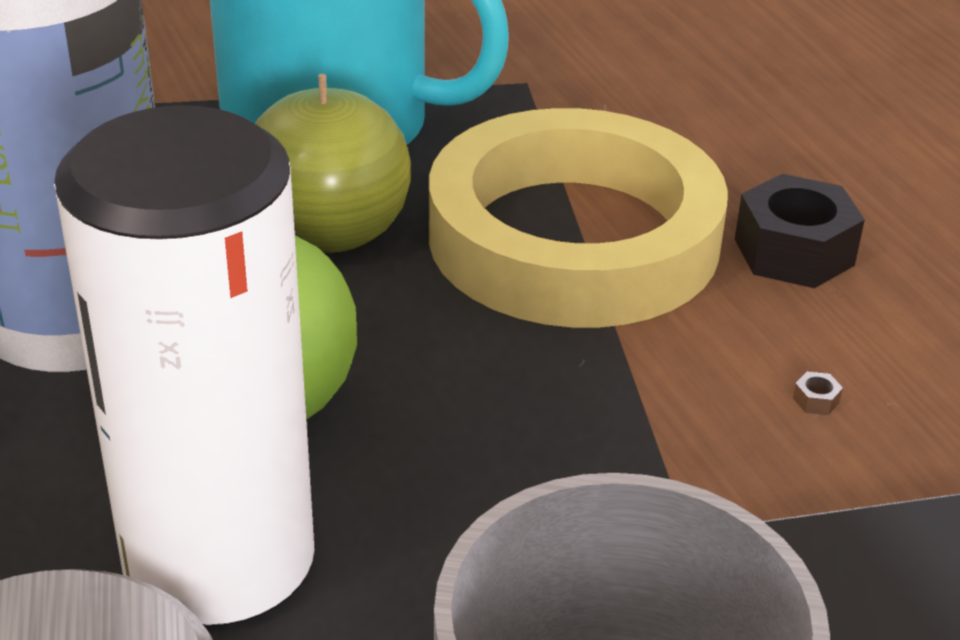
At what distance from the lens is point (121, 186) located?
332 mm

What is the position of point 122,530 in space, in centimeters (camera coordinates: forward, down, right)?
(39.4, 5.5, -9.3)

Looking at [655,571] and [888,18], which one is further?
[888,18]

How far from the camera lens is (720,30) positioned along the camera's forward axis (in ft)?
2.271

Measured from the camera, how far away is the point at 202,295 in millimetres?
336

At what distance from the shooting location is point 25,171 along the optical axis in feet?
1.454

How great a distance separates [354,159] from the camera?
511mm

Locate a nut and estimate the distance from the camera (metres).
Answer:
(819, 386), 0.489 metres

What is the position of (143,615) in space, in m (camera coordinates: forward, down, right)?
(0.364, 0.071, -0.081)

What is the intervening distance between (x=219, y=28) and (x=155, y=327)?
10.32 inches

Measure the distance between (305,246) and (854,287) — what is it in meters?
0.204

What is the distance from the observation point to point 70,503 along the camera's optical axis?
44.3 centimetres

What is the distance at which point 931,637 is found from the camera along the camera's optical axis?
1.310ft

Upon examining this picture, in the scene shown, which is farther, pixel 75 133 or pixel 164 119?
pixel 75 133

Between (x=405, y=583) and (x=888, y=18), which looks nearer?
(x=405, y=583)

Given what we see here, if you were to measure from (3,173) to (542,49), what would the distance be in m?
0.295

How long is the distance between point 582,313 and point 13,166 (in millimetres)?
189

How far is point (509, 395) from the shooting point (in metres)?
0.486
